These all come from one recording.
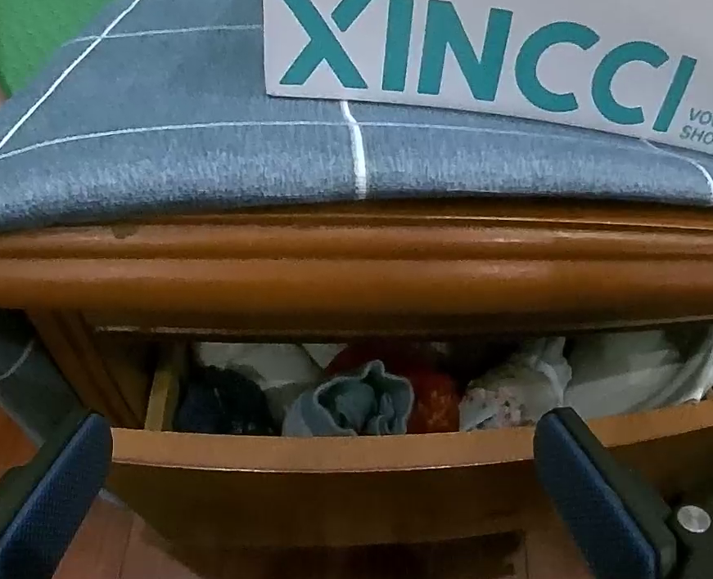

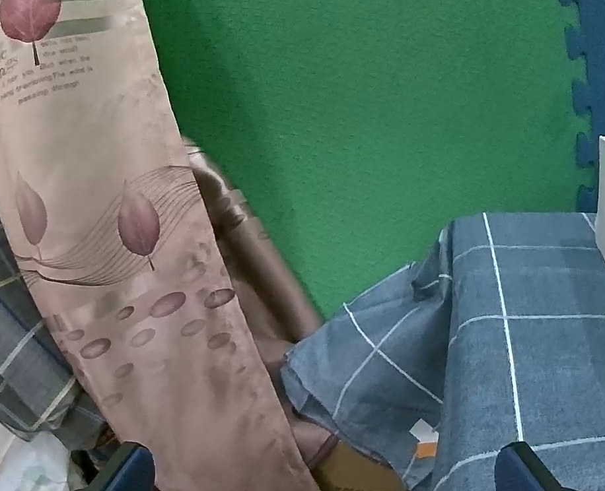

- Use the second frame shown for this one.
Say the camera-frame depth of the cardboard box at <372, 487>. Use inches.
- about 19.8 in
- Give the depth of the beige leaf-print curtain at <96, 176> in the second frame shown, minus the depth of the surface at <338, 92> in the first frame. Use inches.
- 12.1 in
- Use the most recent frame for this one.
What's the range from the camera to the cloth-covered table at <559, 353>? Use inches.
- about 8.8 in
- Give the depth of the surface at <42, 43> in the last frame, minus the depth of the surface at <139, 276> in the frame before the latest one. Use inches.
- 10.6 in
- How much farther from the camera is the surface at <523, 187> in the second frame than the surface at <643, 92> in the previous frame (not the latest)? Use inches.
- 14.2 in
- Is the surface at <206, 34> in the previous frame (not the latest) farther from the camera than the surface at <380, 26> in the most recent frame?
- no
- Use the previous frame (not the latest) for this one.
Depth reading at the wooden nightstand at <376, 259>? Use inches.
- about 5.3 in
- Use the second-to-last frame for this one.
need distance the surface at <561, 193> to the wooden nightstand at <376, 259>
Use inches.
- about 2.2 in
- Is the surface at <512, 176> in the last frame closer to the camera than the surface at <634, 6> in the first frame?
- no
